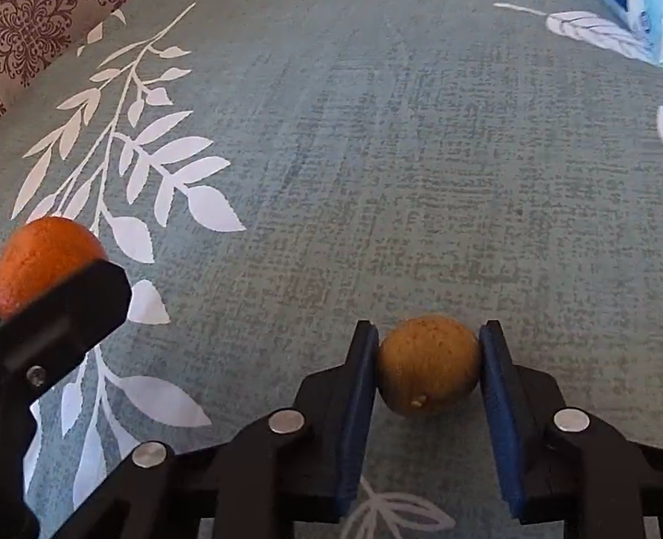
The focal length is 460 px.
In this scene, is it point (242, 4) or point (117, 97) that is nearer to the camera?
point (117, 97)

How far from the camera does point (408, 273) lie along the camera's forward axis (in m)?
0.154

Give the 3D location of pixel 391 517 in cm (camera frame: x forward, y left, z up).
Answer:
(11.4, -1.3, -6.9)

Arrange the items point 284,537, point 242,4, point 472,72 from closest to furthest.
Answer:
point 284,537
point 472,72
point 242,4

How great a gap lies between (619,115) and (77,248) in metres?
0.210

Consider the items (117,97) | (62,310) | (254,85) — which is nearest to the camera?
(62,310)

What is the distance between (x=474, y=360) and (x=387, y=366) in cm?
2.1

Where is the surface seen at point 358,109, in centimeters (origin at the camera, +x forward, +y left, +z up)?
(20.6, -1.1, 7.5)

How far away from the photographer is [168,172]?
0.220m

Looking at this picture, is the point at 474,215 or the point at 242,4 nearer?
the point at 474,215

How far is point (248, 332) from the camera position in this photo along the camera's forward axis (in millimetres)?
158

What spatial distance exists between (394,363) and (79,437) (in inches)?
5.14

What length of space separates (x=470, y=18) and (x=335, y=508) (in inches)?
10.10

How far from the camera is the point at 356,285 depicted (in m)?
0.157

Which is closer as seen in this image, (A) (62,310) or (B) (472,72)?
(A) (62,310)

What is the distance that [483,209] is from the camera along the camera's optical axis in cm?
15.9

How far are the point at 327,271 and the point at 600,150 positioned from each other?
0.394 feet

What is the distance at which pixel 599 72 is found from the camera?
180 millimetres

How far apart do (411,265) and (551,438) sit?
0.090 metres

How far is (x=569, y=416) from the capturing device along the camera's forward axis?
0.247 ft

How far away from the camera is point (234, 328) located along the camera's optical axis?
16.1 cm

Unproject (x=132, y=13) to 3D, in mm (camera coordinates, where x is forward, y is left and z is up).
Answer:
(360, 203, 232)

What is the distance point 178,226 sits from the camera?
0.195 metres
